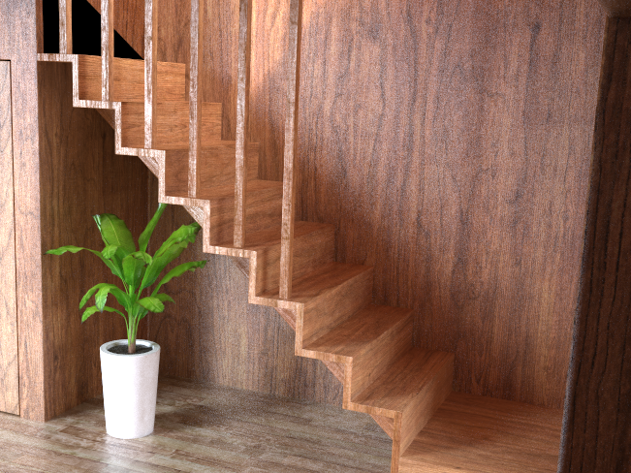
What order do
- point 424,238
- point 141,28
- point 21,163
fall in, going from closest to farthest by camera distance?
1. point 21,163
2. point 424,238
3. point 141,28

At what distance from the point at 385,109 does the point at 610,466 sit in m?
3.55

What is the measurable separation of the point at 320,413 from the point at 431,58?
66.7 inches

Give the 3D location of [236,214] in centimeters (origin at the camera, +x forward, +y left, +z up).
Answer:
(330, 30, 8)

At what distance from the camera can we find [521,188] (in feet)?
12.0

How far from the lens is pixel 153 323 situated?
4.47 metres

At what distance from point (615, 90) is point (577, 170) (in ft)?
11.1

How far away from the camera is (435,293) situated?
387 centimetres

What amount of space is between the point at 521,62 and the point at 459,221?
2.34 feet

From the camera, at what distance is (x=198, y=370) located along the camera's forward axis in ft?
14.5

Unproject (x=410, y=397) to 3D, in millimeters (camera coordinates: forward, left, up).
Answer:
(3270, -363, -617)

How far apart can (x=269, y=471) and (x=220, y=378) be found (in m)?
1.05

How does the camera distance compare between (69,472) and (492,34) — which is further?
(492,34)

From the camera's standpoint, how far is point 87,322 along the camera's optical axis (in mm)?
3997

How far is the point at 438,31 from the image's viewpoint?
3.71 m

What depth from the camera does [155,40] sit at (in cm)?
336

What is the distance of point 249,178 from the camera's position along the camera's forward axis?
13.3 ft

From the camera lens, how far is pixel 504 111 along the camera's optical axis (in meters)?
3.65

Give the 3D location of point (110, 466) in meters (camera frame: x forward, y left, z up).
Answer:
(3.35, 0.81, -0.91)

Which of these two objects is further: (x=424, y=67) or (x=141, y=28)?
(x=141, y=28)

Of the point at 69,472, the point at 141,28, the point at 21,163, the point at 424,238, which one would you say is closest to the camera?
the point at 69,472

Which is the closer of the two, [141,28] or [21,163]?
[21,163]

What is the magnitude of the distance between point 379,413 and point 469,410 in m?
0.67
